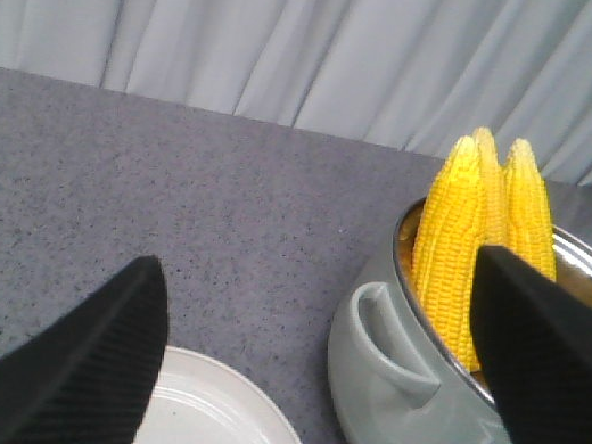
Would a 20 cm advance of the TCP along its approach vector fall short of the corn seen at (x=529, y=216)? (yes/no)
yes

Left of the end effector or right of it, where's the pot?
Right, no doubt.

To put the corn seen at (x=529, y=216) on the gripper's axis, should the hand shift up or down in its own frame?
For pointing at the corn seen at (x=529, y=216), the required vertical shift in the gripper frame is down.

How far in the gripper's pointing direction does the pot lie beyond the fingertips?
The pot: 15.0 cm.

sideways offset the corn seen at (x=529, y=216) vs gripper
16.8 cm to the right to line up with the corn seen at (x=529, y=216).

